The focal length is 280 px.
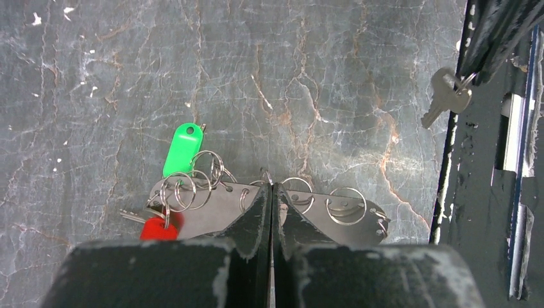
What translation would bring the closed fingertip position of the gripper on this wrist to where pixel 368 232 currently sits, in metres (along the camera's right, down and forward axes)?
(0.058, 0.029, 0.019)

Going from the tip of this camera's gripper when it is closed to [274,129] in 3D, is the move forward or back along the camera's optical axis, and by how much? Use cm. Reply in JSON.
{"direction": "forward", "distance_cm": 7.1}

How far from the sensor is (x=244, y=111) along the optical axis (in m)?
0.221

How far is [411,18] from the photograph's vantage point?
0.246 m

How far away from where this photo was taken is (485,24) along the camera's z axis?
4.49 inches

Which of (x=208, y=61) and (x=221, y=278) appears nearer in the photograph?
(x=221, y=278)

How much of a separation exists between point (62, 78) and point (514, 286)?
15.11 inches

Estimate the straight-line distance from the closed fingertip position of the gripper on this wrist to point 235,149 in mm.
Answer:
77

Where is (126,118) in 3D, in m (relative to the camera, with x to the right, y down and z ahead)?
(-0.116, -0.028, 0.214)

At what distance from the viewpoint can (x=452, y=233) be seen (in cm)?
21.7

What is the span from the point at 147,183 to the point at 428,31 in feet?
0.885

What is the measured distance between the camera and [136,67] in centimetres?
22.1

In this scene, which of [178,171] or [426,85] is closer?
[178,171]

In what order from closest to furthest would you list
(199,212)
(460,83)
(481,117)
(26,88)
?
(460,83)
(199,212)
(26,88)
(481,117)

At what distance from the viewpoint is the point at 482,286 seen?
0.688ft

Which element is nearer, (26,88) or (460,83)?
(460,83)

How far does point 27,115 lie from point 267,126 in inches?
7.19

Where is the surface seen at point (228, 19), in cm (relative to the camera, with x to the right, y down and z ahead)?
(-4.1, -11.4, 23.3)

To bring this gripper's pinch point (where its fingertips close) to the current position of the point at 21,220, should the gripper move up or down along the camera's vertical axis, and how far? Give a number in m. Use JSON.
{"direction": "down", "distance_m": 0.028}

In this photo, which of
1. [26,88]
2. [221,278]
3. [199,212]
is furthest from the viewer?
[26,88]

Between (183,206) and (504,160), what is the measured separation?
0.847ft

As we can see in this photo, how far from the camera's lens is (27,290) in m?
0.190

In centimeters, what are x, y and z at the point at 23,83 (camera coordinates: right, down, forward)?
(-19.6, -5.6, 21.2)

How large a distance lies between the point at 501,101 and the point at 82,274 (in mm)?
306

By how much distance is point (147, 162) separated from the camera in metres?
0.209

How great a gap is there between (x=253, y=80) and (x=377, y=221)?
141 millimetres

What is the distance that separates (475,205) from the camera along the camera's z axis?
22.2 centimetres
